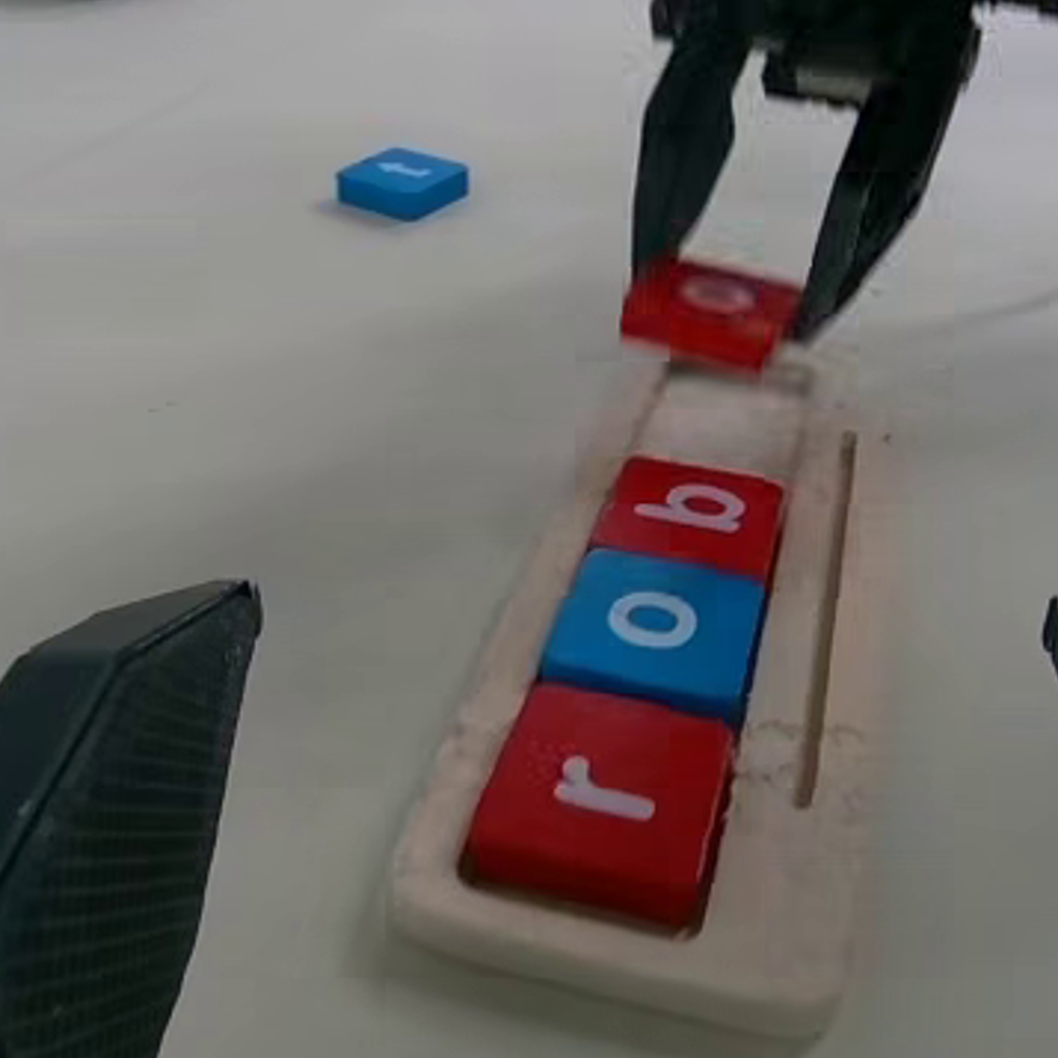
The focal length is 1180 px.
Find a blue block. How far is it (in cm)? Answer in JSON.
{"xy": [401, 179], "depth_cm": 35.4}
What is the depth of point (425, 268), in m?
0.32
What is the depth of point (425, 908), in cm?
14.7
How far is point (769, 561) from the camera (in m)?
0.20
